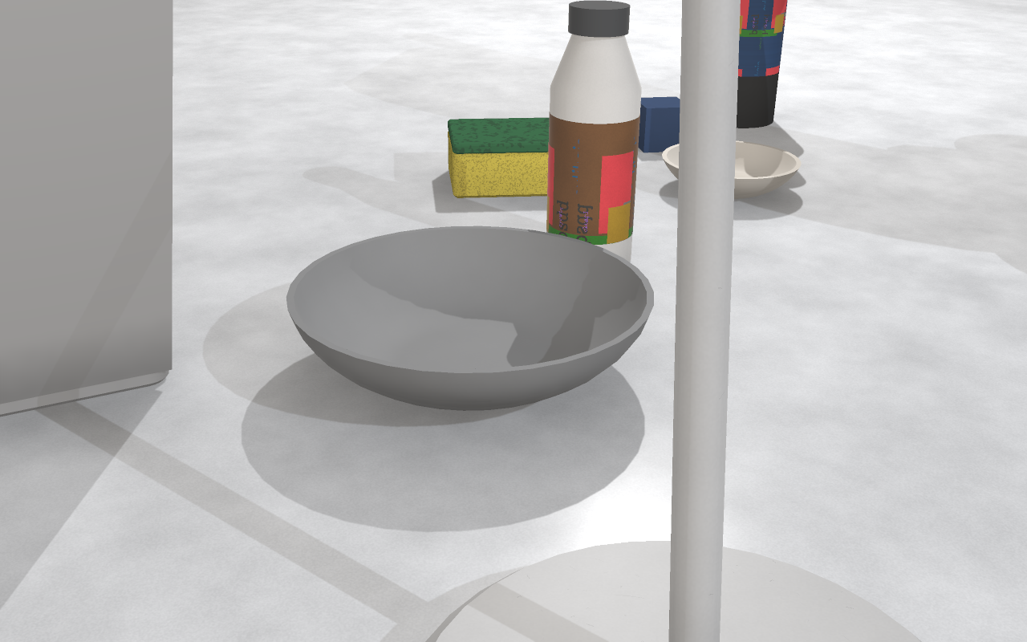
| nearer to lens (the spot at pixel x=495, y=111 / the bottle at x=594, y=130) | The bottle at x=594, y=130 |
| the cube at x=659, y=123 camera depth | 29.6 inches |
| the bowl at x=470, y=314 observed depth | 19.4 inches |
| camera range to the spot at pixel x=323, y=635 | 12.0 inches |
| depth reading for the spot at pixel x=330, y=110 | 33.9 inches |
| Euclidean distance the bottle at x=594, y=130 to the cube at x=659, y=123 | 9.5 inches |
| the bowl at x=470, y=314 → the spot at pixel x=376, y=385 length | 4.3 inches |
